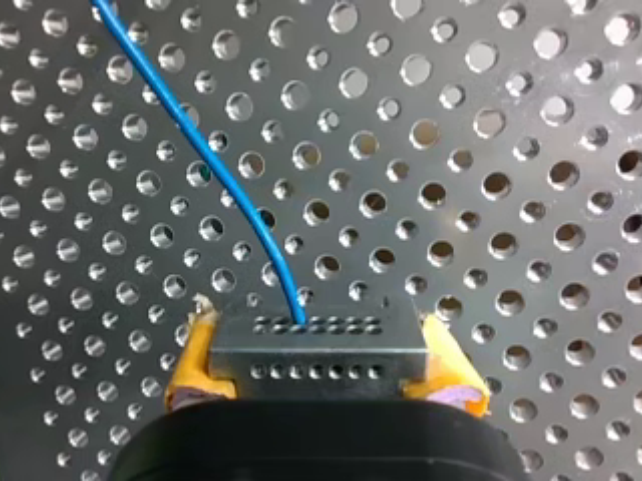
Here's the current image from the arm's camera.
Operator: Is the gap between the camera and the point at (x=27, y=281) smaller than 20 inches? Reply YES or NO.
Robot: YES
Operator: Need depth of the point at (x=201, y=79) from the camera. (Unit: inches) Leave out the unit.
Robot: 8.2
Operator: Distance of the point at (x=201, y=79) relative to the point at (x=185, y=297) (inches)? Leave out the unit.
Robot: 3.2
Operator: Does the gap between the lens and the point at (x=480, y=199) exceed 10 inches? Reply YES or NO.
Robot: NO
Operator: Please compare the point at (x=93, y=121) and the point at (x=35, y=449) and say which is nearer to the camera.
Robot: point at (x=93, y=121)
